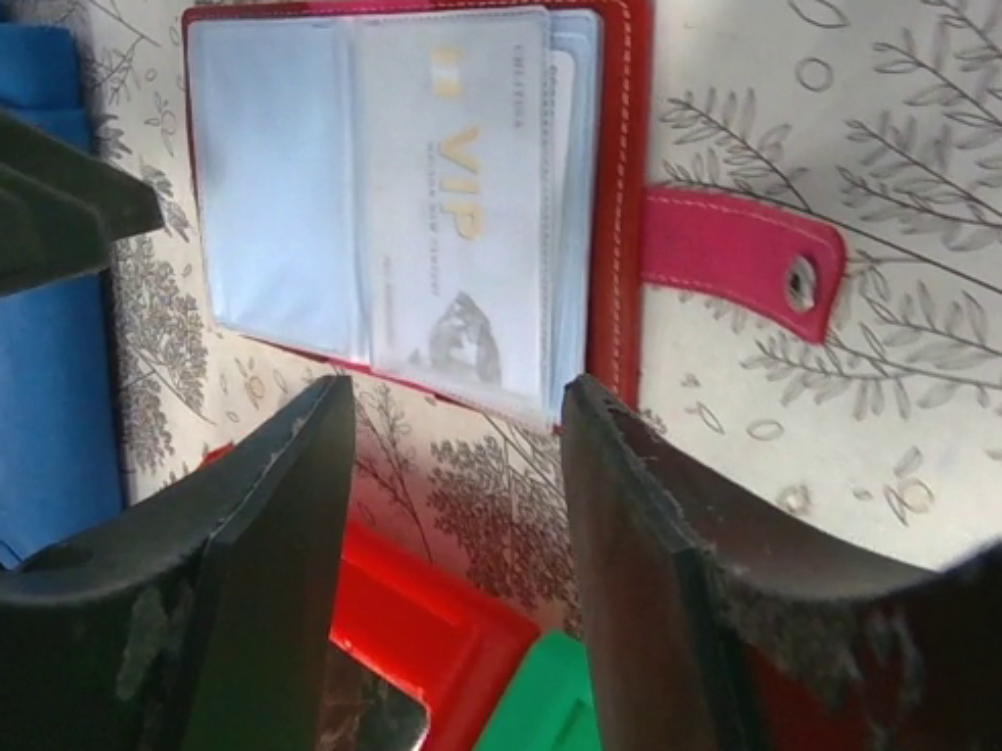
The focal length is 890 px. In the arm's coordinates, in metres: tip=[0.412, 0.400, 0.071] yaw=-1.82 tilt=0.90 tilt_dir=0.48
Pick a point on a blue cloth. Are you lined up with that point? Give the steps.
Blue cloth: at (5, 374)
Where the gripper would land if lowered straight down: (634, 310)
Gap right in the image ~ -0.263 m
Gap up in the image ~ -0.068 m
Image right, in the arm's axes = (cos(yaw), sin(yaw)) = (cos(-1.82), sin(-1.82)) = (-0.247, -0.969)
Image up, in the arm's axes = (-sin(yaw), cos(yaw)) = (0.969, -0.247)
Move = gap right * image right + gap up * image up = -0.263 * (-0.247, -0.969) + (-0.068) * (0.969, -0.247) = (-0.001, 0.272) m
Target = tip + move = (0.412, 0.400) + (-0.001, 0.272) = (0.411, 0.672) m
Distance to move = sqrt((-0.001)**2 + 0.272**2) = 0.272 m
Lined up (within 0.02 m)? 0.272 >= 0.02, so no
